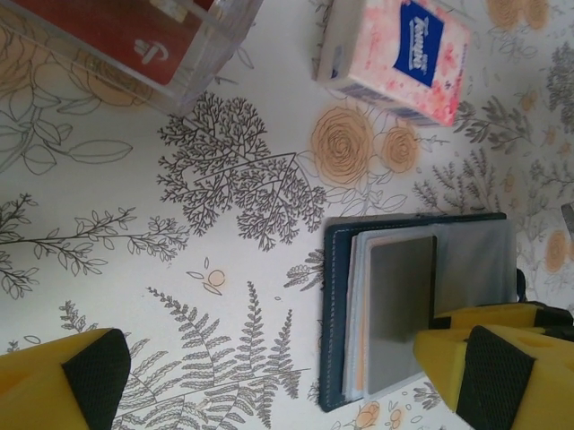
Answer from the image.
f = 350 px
Right now, the pink tissue pack is 132 millimetres from the gripper tips.
The lateral offset of the card holder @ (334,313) from the gripper fingertips is 21 millimetres right.
Measured sideways from the fingers, the position of the credit card is 62 millimetres right.
